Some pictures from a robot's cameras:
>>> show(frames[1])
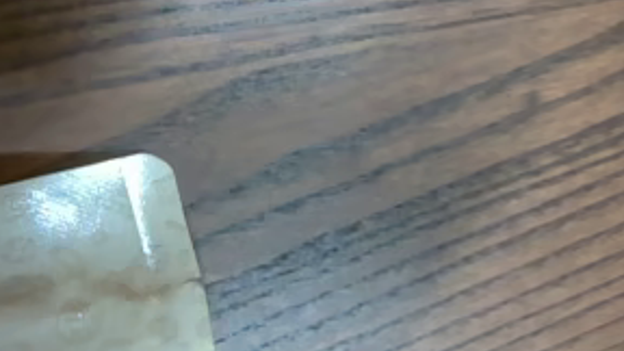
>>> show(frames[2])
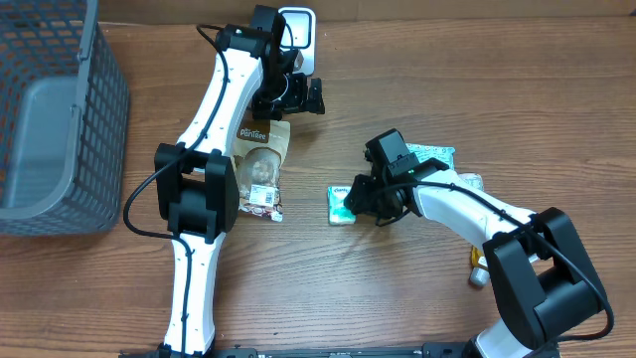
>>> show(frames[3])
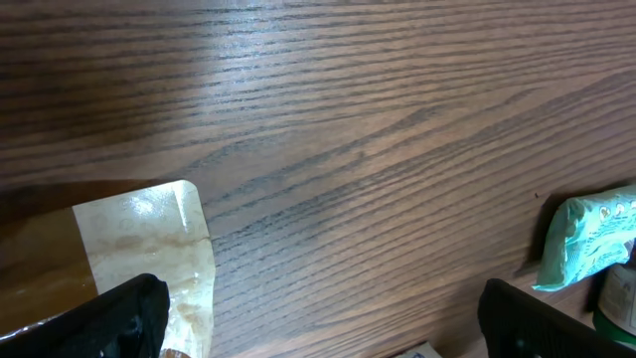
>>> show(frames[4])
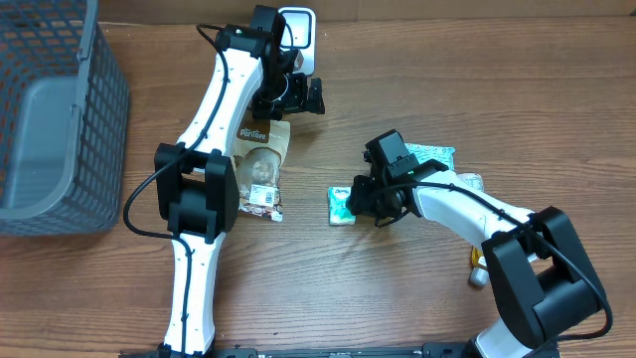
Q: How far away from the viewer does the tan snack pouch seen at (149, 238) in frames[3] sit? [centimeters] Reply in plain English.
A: Depth: 12.9 cm.
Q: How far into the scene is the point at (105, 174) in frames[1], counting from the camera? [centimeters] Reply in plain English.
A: 14.3 cm, roughly.
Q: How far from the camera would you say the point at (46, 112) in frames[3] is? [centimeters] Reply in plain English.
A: 11.3 cm, roughly.
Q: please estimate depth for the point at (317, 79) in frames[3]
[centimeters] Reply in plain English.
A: Approximately 14.6 cm.
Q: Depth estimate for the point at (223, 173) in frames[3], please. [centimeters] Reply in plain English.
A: About 14.4 cm.
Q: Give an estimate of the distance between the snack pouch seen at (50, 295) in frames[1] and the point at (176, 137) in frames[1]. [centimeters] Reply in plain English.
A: roughly 3.7 cm
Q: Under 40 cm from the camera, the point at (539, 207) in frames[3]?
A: Yes
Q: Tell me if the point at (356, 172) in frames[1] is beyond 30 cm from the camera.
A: No
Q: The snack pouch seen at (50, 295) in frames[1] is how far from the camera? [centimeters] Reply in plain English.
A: I'd estimate 13.9 cm.
